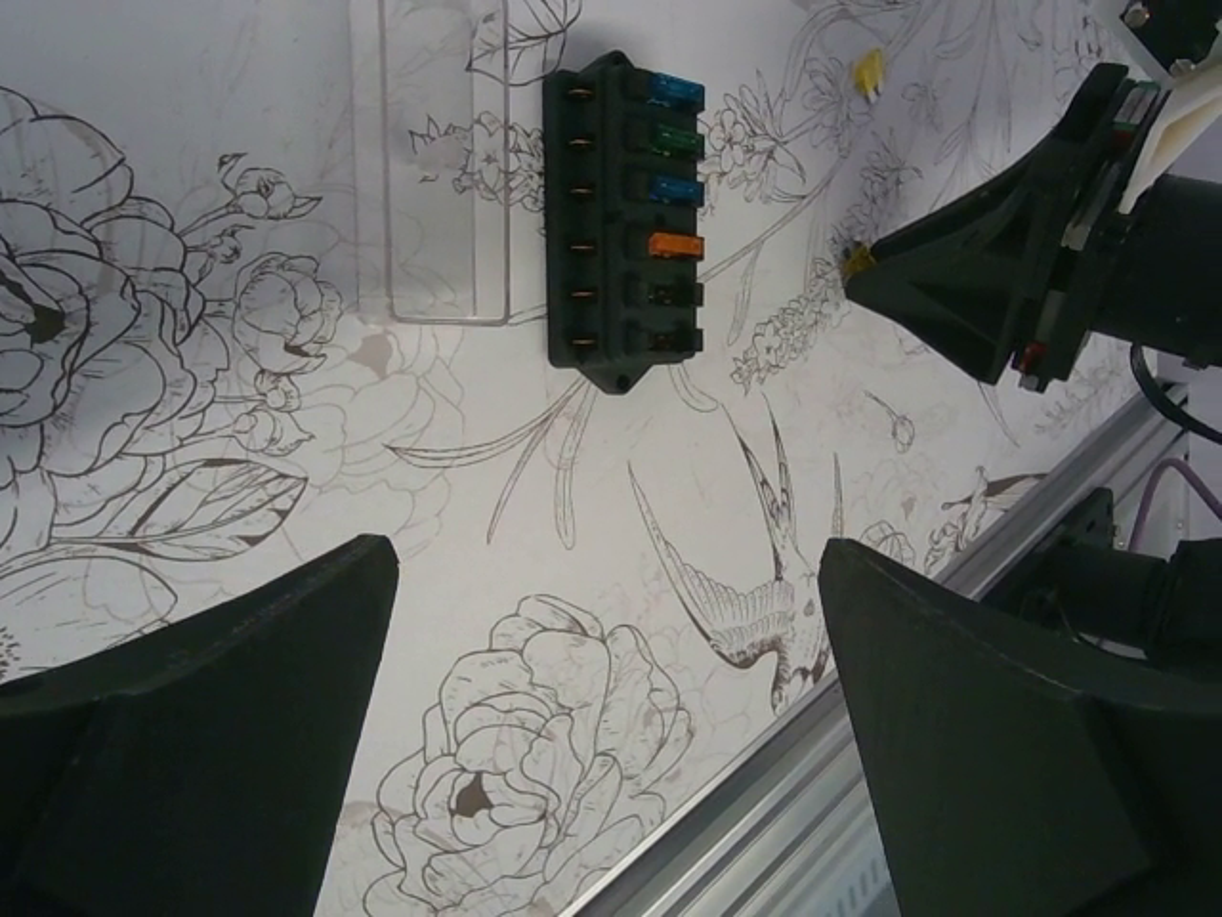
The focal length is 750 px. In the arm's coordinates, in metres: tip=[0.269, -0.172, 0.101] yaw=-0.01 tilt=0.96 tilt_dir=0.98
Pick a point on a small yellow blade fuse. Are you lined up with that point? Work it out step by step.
Small yellow blade fuse: pixel (871, 67)
Going straight down, the gripper lands at: (392, 488)
Gap right in the image ≈ 0.231 m
Gap up in the image ≈ 0.173 m
Image right, in the arm's axes = (cos(yaw), sin(yaw)) = (cos(-0.01), sin(-0.01)) = (1.000, -0.010)
Image up, in the arm's axes = (-sin(yaw), cos(yaw)) = (0.010, 1.000)
Move = gap right * image right + gap up * image up = 0.231 * (1.000, -0.010) + 0.173 * (0.010, 1.000) = (0.233, 0.171) m
New position = tip + move = (0.269, -0.172) + (0.233, 0.171) = (0.502, -0.001) m
Length of the move = sqrt(0.233^2 + 0.171^2) = 0.289 m
Lined up (within 0.02 m)? 0.289 >= 0.02, so no
